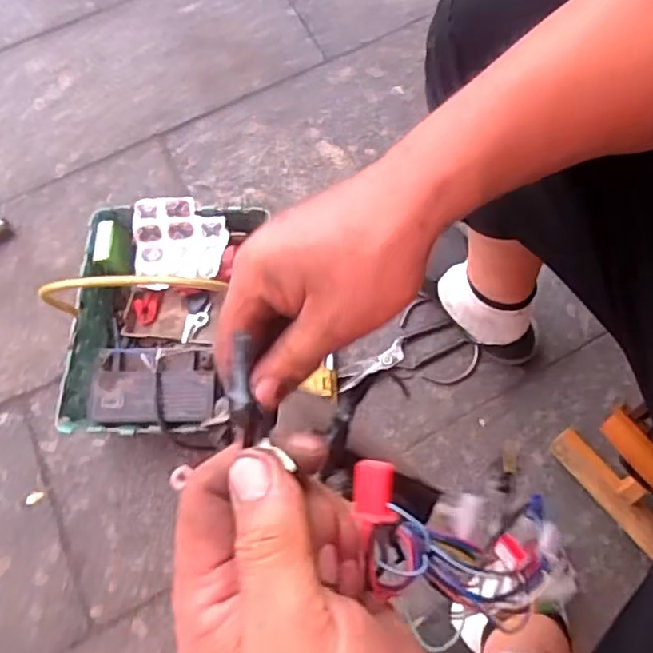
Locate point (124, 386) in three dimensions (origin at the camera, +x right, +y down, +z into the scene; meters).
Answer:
(-0.225, 0.060, 0.740)

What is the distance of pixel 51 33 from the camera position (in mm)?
1058

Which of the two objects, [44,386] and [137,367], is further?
[44,386]

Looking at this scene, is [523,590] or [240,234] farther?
[240,234]

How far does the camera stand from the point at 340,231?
0.903 ft

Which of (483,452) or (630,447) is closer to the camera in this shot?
(630,447)

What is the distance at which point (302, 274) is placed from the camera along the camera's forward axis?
10.98 inches

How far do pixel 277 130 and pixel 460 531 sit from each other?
27.86 inches

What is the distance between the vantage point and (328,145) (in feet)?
3.006

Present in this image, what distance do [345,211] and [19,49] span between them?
3.426ft

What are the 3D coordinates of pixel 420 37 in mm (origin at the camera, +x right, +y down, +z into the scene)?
(165, -500, 959)

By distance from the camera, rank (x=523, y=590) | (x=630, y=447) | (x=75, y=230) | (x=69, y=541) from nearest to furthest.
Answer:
1. (x=523, y=590)
2. (x=630, y=447)
3. (x=69, y=541)
4. (x=75, y=230)

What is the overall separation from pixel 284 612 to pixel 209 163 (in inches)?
32.88

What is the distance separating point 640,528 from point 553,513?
0.097 m

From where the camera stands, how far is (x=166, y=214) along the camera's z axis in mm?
792

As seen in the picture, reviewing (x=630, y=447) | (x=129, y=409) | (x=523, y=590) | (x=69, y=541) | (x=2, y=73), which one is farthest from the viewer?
(x=2, y=73)

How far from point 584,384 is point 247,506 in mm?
668

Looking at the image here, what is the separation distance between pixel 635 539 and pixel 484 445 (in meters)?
0.197

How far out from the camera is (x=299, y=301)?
11.38 inches

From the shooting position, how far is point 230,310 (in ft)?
0.976

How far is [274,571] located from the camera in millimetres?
209

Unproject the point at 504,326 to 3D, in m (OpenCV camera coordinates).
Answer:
(0.217, -0.004, 0.708)

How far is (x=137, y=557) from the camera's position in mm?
801
